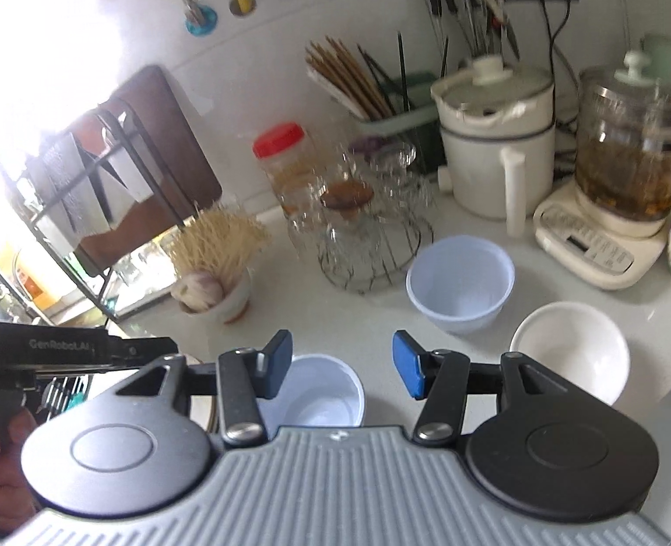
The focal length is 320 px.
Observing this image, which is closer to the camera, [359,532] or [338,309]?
[359,532]

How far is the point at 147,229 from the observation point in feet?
1.77

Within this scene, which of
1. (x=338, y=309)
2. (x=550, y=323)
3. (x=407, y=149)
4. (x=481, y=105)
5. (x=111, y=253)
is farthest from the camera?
(x=111, y=253)

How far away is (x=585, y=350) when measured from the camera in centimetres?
24.7

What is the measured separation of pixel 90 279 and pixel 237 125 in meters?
0.51

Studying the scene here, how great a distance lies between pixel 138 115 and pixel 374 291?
489mm

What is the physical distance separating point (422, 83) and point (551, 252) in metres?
0.36

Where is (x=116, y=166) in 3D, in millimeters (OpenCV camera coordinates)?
(-344, -162, 402)

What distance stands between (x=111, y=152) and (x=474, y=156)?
1.723ft

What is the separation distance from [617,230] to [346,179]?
35.1 cm

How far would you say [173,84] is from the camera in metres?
0.46

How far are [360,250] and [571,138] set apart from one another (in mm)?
537

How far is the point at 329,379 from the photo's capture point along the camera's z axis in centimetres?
33.6

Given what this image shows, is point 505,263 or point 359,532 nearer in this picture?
point 359,532

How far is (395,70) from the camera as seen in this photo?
0.49 m

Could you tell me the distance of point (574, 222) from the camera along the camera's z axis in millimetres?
324

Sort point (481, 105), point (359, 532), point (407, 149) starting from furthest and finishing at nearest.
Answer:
point (407, 149), point (481, 105), point (359, 532)

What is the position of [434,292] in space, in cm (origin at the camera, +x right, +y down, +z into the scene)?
(11.6, 2.3, 36.7)

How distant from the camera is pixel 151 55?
0.41 metres

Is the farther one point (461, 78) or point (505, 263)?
point (461, 78)

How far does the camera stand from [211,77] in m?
0.47

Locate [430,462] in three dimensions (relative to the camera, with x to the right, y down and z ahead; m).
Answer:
(0.016, 0.033, 0.048)

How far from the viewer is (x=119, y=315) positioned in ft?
1.92
